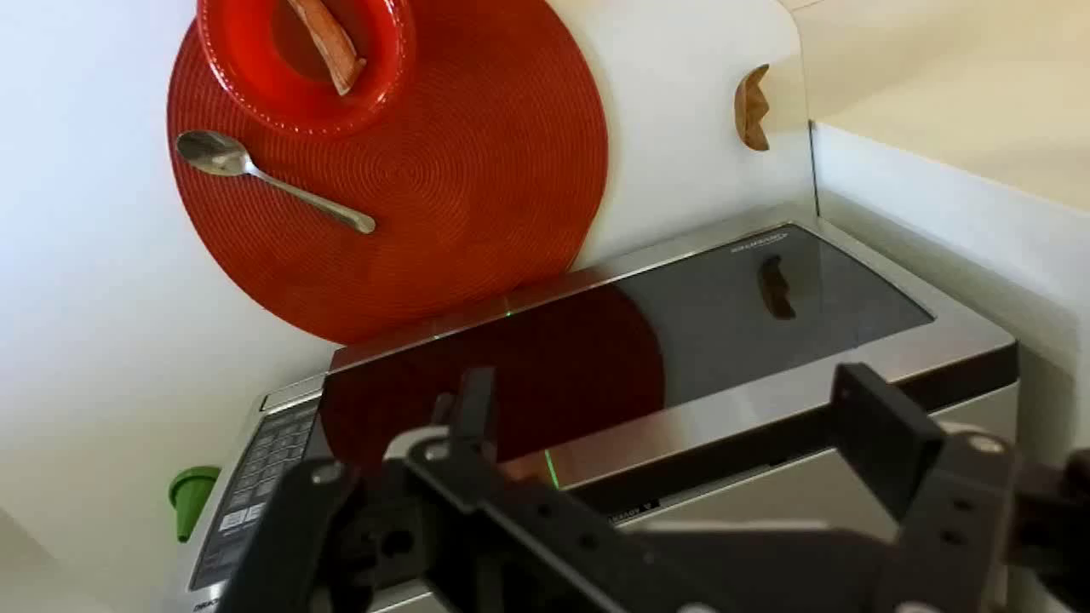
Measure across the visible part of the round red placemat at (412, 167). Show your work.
Real size ≈ 37.6 cm
Edge pixels: (181, 196), (606, 143)
Size in the image = √((606 - 181)² + (196 - 143)²) = 428 px
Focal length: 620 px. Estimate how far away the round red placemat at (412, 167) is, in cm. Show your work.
Depth = focal length × real size / size in the image = 620 × 37.6 / 428 = 54.5 cm
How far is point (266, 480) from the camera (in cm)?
47.9
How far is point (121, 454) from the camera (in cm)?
65.2
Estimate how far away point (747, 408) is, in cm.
38.5
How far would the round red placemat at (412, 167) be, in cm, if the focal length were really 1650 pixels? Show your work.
Depth = focal length × real size / size in the image = 1650 × 37.6 / 428 = 145.0 cm
